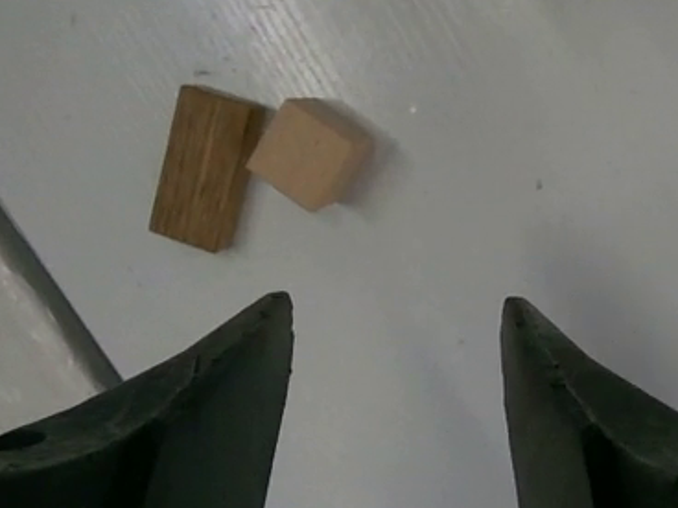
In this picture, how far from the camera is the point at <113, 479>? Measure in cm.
approx. 6.9 cm

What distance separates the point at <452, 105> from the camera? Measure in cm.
approx. 26.3 cm

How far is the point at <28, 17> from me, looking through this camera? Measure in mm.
approx. 304 mm

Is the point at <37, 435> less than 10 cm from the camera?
yes

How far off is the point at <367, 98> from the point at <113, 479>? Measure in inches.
approx. 8.6 in

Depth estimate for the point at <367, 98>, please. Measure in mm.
approx. 272 mm

